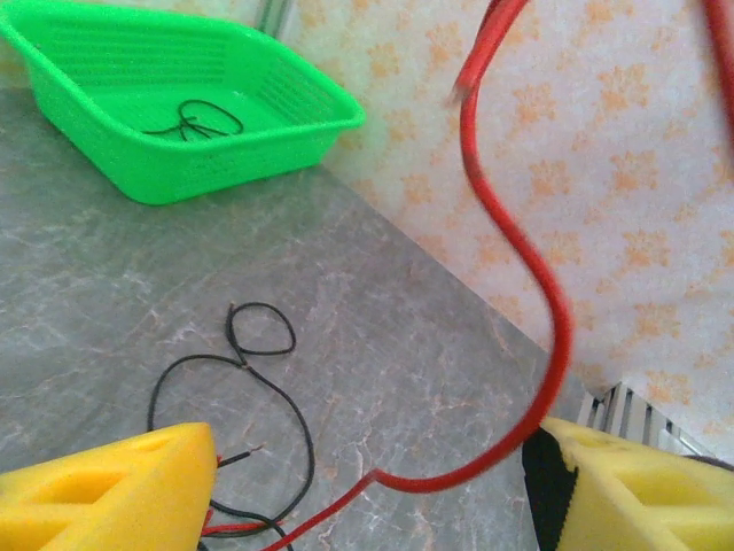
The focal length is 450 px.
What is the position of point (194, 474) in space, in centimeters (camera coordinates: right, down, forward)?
(-3.2, 3.8, 8.6)

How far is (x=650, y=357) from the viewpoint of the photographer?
1.877 ft

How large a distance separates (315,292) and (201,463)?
388mm

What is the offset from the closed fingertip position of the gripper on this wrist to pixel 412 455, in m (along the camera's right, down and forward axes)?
(0.042, 0.117, 0.289)

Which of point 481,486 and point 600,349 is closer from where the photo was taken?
point 481,486

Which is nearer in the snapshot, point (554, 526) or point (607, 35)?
point (554, 526)

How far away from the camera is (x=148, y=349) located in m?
0.35

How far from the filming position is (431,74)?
0.61 metres

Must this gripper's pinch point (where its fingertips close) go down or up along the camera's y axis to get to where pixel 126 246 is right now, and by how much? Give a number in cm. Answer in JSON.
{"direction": "up", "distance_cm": 6.2}

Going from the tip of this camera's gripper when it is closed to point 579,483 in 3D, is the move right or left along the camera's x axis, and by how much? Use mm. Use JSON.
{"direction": "right", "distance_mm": 33}

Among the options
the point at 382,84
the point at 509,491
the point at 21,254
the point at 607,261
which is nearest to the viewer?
the point at 21,254

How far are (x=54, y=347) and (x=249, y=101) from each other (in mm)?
507

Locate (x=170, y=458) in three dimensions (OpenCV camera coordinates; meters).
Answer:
(-0.033, 0.031, 0.077)

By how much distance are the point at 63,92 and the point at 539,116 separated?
0.51 meters

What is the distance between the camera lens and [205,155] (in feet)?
1.40

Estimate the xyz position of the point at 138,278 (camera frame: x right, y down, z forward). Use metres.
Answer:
(-0.194, 0.002, 0.391)

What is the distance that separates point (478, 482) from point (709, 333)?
35.6 centimetres

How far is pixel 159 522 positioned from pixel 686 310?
2.045 feet

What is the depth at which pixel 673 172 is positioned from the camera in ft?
1.63

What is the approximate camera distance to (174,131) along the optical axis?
561mm

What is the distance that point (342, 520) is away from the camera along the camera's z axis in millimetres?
319

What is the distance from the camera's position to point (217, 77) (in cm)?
67.7

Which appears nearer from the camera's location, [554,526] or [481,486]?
[554,526]

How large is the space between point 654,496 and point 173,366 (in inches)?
13.13

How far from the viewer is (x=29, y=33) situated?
17.70 inches

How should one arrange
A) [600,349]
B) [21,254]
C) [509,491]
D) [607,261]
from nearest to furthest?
[21,254] → [509,491] → [607,261] → [600,349]

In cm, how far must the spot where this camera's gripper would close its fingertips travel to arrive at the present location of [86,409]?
28.2
